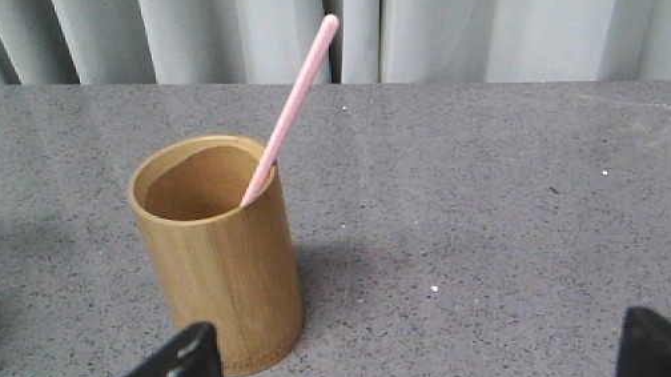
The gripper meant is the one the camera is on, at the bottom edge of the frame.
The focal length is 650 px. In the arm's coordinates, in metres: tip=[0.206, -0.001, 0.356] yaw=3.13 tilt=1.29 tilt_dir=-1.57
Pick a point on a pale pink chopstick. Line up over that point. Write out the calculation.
Pale pink chopstick: at (294, 107)
Where the gripper would land: below the picture
Error right in the picture ≈ -0.073 m
Error up in the picture ≈ 0.234 m
Picture right, in the arm's axes = (cos(yaw), sin(yaw)) = (cos(3.13), sin(3.13)) = (-1.000, 0.012)
Picture up, in the arm's axes = (-sin(yaw), cos(yaw)) = (-0.012, -1.000)
Move = error right * picture right + error up * picture up = -0.073 * (-1.000, 0.012) + 0.234 * (-0.012, -1.000) = (0.070, -0.235) m
Target = tip + move = (0.206, -0.001) + (0.070, -0.235) = (0.276, -0.236) m
Length of the move = sqrt(0.070^2 + (-0.235)^2) = 0.245 m
Lined up already (within 0.02 m)? 0.245 >= 0.02, so no
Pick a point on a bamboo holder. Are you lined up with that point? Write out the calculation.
Bamboo holder: at (220, 255)
Where the gripper would land: below the picture
Error right in the picture ≈ -0.114 m
Error up in the picture ≈ 0.181 m
Picture right, in the arm's axes = (cos(yaw), sin(yaw)) = (cos(3.13), sin(3.13)) = (-1.000, 0.012)
Picture up, in the arm's axes = (-sin(yaw), cos(yaw)) = (-0.012, -1.000)
Move = error right * picture right + error up * picture up = -0.114 * (-1.000, 0.012) + 0.181 * (-0.012, -1.000) = (0.112, -0.182) m
Target = tip + move = (0.206, -0.001) + (0.112, -0.182) = (0.318, -0.183) m
Length of the move = sqrt(0.112^2 + (-0.182)^2) = 0.214 m
Lined up (within 0.02 m)? 0.214 >= 0.02, so no
